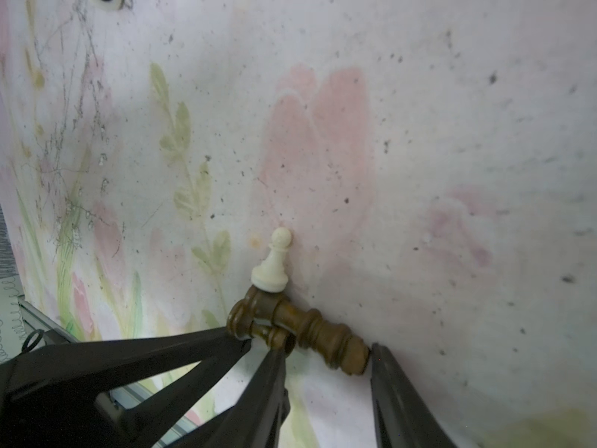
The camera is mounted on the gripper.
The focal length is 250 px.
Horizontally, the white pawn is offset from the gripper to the left.
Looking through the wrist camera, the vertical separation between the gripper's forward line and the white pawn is 17mm up.
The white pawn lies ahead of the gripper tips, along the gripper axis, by 24mm.
